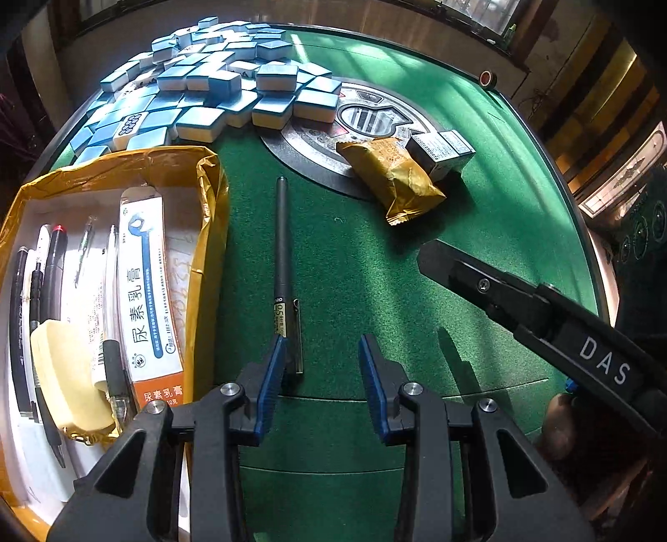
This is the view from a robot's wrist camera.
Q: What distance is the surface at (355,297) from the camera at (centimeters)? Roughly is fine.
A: around 16 cm
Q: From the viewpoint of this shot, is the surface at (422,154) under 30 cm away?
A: yes
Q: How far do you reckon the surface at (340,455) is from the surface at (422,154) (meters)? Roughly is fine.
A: around 0.23 m
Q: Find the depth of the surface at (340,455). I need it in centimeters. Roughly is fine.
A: around 13 cm
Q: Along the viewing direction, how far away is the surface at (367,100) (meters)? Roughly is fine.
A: around 0.26 m
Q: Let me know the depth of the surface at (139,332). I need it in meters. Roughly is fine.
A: around 0.10 m
